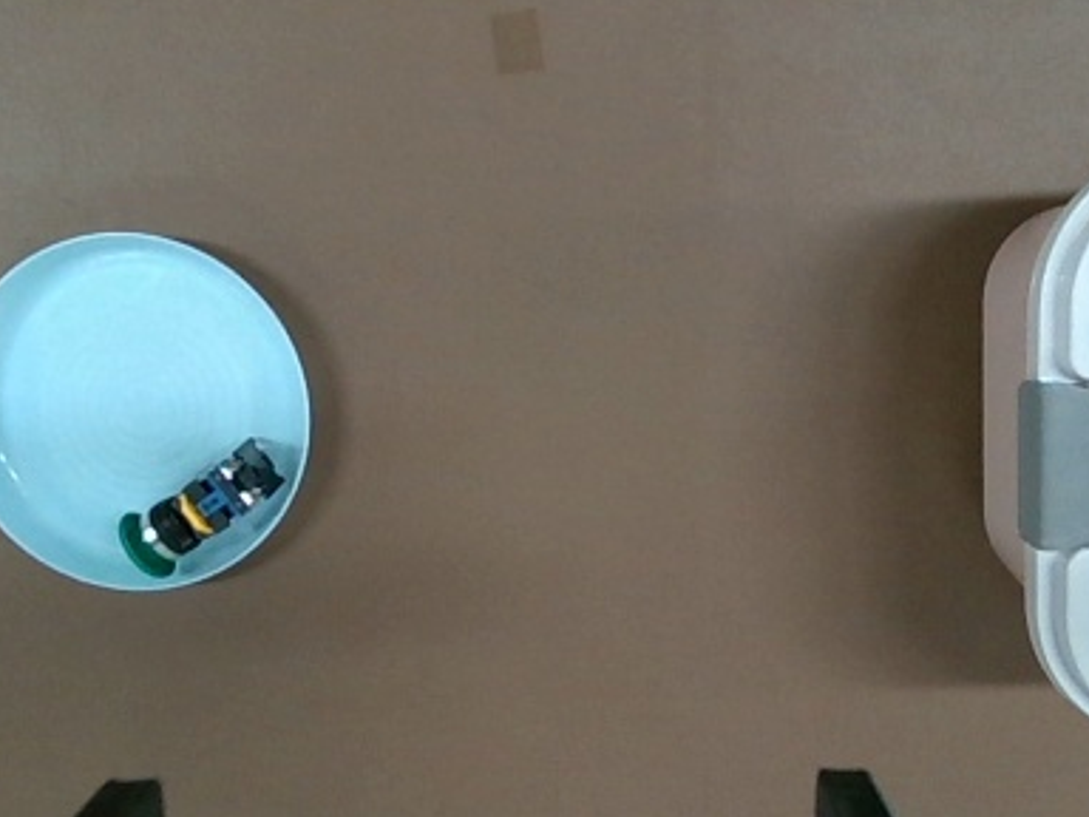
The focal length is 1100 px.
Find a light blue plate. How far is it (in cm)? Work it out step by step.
Location: (120, 361)
Edges: (129, 234), (129, 588)
Apparent size = 588 - 234 = 354 px
Actual size: about 18.3 cm
Distance = focal length * actual size / apparent size = 1100 * 18.3 / 354 = 56.9 cm
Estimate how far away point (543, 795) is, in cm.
59.7
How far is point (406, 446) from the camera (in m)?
0.574
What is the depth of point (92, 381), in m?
0.571
